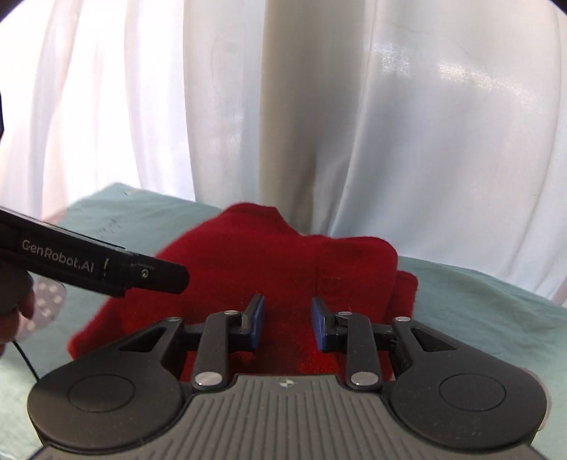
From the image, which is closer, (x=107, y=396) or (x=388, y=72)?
(x=107, y=396)

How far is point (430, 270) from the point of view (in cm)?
35.6

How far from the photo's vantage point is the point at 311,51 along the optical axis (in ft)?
1.007

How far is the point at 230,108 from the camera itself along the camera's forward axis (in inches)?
16.06

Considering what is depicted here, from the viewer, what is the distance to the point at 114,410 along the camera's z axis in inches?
1.56

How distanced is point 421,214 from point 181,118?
1.548 ft

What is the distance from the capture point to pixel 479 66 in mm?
229

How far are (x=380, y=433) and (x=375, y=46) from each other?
409mm

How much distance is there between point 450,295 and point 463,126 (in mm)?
243

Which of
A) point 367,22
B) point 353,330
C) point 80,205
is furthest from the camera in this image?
point 80,205

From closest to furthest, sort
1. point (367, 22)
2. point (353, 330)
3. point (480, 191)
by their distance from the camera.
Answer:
point (353, 330), point (367, 22), point (480, 191)

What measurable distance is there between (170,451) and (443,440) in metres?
0.051

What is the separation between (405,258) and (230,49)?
0.439 meters

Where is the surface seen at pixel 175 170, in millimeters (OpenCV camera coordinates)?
(-243, -160, 536)

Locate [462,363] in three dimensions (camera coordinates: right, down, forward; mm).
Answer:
(49, 33, 55)

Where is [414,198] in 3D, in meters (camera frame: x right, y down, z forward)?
(0.200, -0.068, 0.374)

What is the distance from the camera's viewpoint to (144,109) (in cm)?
46.7

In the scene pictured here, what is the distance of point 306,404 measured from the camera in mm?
49

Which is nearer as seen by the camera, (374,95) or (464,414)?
(464,414)

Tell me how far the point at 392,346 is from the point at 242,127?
1.408 feet

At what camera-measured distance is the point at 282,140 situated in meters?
0.394

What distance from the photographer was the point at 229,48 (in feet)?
1.110

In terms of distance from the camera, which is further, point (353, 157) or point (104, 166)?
point (104, 166)
